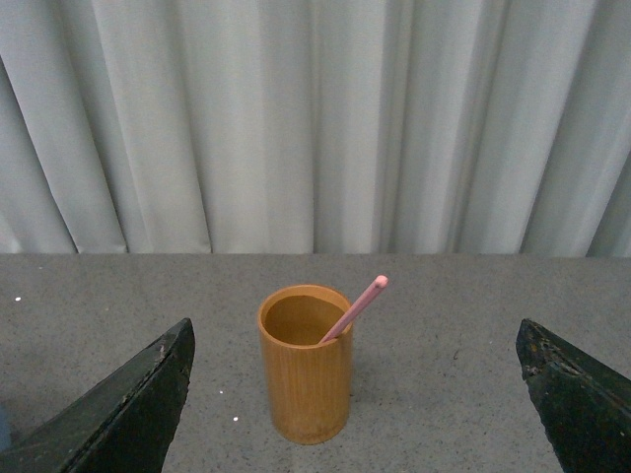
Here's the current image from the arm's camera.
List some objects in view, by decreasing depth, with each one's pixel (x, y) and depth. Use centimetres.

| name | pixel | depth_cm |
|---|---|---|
| gray curtain | [288, 126] | 55.1 |
| orange cup | [309, 381] | 32.6 |
| pink stick | [379, 284] | 24.0 |

